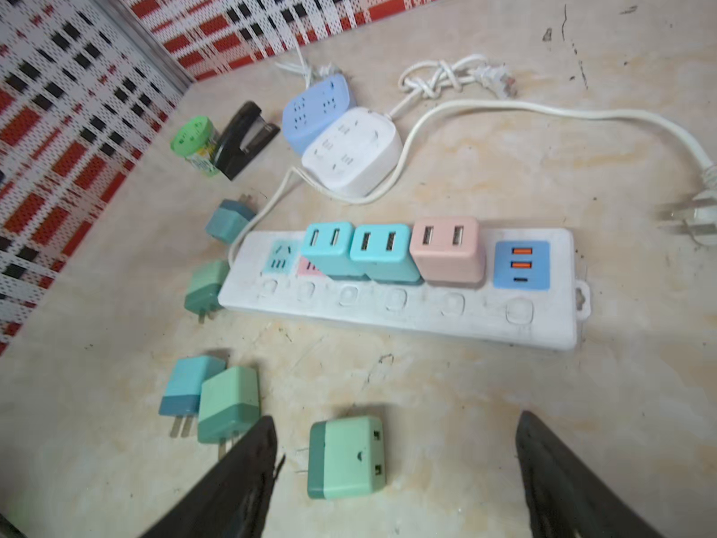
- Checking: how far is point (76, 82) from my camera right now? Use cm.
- about 62.8 centimetres
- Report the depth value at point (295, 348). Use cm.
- about 28.1 centimetres
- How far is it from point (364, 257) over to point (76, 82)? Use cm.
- about 75.8 centimetres
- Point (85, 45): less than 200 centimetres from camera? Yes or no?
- yes
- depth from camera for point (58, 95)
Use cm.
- about 60.8 centimetres
